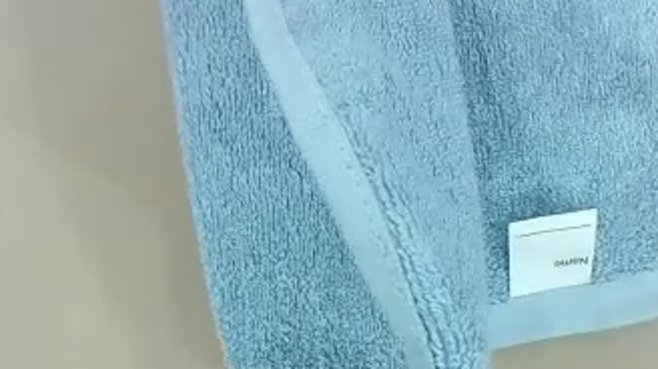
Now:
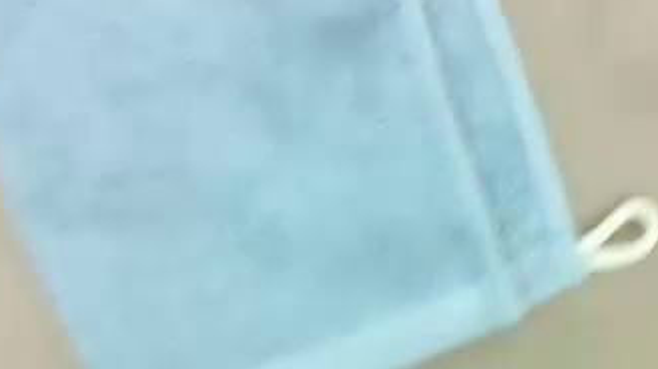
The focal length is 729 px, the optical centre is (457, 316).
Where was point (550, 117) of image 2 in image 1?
out of view
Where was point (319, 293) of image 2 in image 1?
[482, 267]
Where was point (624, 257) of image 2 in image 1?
out of view
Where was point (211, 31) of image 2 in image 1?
out of view
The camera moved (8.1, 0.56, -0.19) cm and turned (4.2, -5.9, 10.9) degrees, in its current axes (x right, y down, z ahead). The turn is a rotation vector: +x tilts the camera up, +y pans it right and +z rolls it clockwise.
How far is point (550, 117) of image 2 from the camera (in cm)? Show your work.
Match in image 1: out of view, so can't triangulate
Estimated depth ≈ 24.8 cm
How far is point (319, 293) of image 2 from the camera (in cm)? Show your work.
Match in image 1: (482, 267)
Lens distortion: small
Without the rotation = (482, 267) rotated by (-4.2, 5.9, -10.9) degrees = (552, 309)
Disparity in x = 552 - 319 = 233 px
Pixels from centre = 552 - 457 = 95 px
Depth = (focal length · move right - pixels from centre · move ahead) / disparity = (729 · 8.1 - 95 · (-0.19)) / 233 = (5904.9 - (-18.05)) / 233 = 5922.95 / 233 = 25.4 cm
